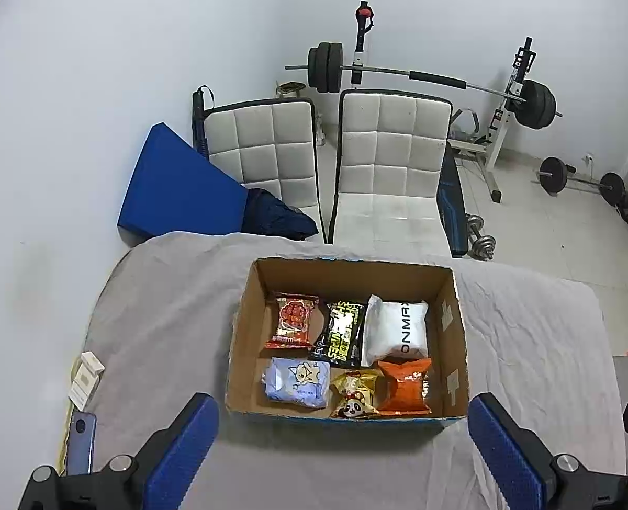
Input: How far does the red snack packet at (x=294, y=321) sit from the small white carton at (x=87, y=378)? Round it.
Output: About 17 inches
Input: What is the direct line distance between the black shoe wipes pack at (x=344, y=334) and the orange packet at (x=405, y=385)? Round it.
Output: About 6 inches
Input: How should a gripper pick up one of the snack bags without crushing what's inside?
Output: Gently, with a light grip
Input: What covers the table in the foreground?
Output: A plain grey cloth
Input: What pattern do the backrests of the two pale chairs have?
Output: They have a padded grid of stitched squares.
Input: What's the z-distance of the black shoe wipes pack at (x=344, y=334) from the camera? Round it.
Output: About 21 inches
